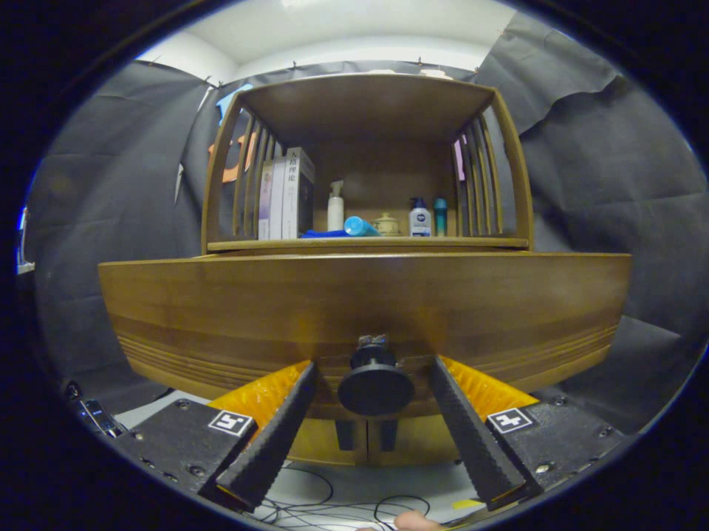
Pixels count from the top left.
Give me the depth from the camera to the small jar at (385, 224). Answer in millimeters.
approx. 590 mm
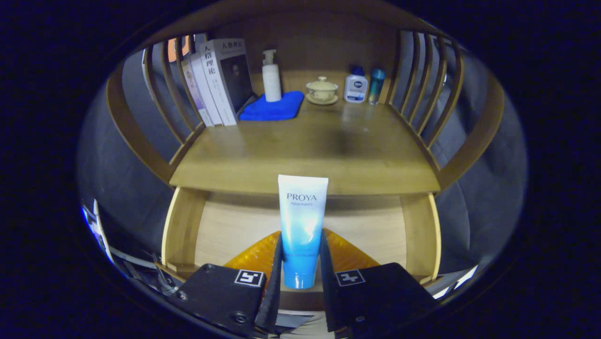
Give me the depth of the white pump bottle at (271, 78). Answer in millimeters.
approx. 323 mm
